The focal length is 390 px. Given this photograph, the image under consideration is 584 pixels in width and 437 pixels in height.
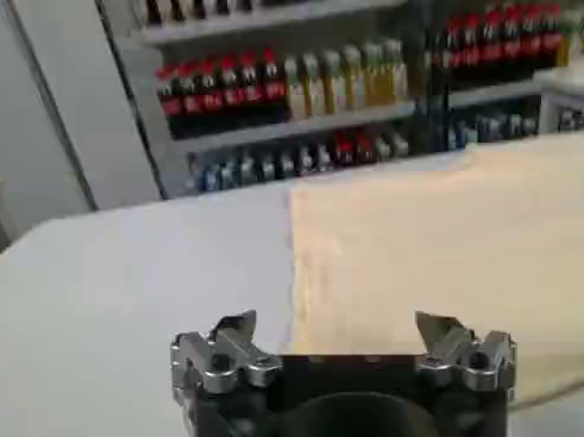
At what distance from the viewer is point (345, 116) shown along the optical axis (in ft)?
4.403

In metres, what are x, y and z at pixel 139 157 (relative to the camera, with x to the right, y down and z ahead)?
(-0.748, -0.302, 1.982)

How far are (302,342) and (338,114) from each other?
1133 mm

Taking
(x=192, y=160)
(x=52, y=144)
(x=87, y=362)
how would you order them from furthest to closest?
1. (x=52, y=144)
2. (x=192, y=160)
3. (x=87, y=362)

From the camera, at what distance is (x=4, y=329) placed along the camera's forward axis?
42.2 cm

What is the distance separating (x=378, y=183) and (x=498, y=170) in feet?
0.583

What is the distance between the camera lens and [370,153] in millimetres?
1412

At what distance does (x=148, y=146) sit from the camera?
129.6cm

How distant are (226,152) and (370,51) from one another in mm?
673

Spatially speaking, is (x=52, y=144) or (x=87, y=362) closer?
(x=87, y=362)

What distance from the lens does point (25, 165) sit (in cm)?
198.0

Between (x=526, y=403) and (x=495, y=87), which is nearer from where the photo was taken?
(x=526, y=403)

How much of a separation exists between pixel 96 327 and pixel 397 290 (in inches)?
11.71

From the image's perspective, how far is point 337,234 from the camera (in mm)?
481

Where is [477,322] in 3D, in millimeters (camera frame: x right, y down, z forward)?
(150, 84, 307)

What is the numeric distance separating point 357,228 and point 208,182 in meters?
1.047

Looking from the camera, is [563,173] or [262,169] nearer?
[563,173]

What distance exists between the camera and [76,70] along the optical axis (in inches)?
71.56

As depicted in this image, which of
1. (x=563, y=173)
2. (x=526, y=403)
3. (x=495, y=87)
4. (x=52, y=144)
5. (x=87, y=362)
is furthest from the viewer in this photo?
(x=52, y=144)

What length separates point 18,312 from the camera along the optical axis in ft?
1.471

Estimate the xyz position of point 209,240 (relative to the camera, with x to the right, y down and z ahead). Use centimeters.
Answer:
(-10.7, 2.9, 52.5)

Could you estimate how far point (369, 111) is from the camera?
4.400 feet

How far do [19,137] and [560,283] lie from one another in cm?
224.9
